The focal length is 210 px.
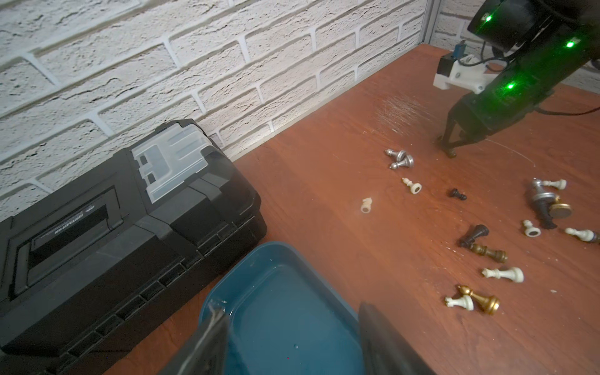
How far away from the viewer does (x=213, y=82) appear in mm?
447

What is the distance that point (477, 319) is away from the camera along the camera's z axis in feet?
0.916

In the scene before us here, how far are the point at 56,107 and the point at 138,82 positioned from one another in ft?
0.410

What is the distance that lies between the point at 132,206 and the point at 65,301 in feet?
0.345

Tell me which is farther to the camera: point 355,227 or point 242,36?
point 242,36

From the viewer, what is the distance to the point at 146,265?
0.257 meters

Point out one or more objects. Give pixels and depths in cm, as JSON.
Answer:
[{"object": "black toolbox", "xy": [106, 223], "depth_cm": 25.1}, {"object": "teal storage box", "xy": [279, 292], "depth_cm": 34.0}]

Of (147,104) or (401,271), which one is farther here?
(147,104)

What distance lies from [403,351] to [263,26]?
538 millimetres

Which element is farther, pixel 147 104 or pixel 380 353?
pixel 147 104

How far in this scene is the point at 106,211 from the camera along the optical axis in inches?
10.78

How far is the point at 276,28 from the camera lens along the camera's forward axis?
45.7cm

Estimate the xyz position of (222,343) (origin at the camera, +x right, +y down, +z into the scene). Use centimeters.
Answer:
(-2.9, 5.7, 8.3)

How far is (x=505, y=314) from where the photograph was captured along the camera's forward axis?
27.6 centimetres

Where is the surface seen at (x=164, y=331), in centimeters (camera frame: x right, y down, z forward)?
(-21.8, 21.7, 34.5)

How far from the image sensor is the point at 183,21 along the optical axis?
367mm

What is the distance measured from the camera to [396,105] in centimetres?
53.4

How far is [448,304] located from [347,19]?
616 millimetres
